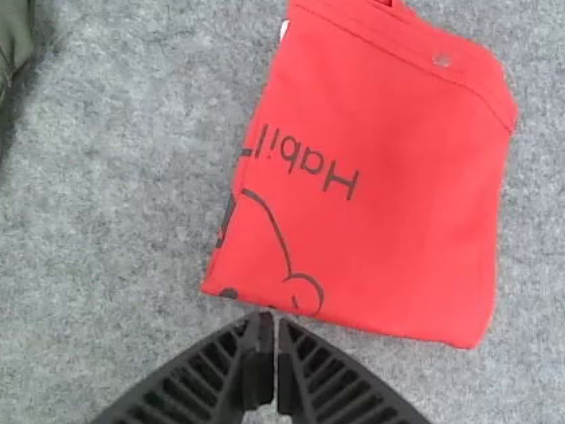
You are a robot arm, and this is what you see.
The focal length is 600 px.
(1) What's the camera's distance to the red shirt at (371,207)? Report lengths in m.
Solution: 0.315 m.
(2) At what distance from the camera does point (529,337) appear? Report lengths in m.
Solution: 0.356 m.
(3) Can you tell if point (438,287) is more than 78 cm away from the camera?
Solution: Nope.
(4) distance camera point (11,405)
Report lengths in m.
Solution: 0.281 m.
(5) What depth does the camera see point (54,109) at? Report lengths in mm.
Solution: 299 mm.
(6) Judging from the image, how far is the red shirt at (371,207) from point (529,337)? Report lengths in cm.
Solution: 13.6 cm.
